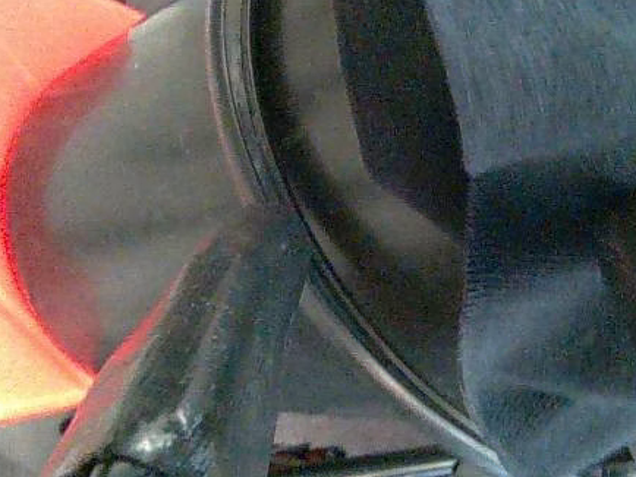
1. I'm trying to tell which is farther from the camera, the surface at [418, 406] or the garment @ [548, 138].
surface at [418, 406]
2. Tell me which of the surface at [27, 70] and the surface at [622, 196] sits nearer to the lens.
surface at [622, 196]
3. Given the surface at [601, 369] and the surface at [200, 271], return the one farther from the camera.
surface at [601, 369]
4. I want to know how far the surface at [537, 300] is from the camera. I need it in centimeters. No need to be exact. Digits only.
11
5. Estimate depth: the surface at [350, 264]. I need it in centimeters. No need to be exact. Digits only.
15
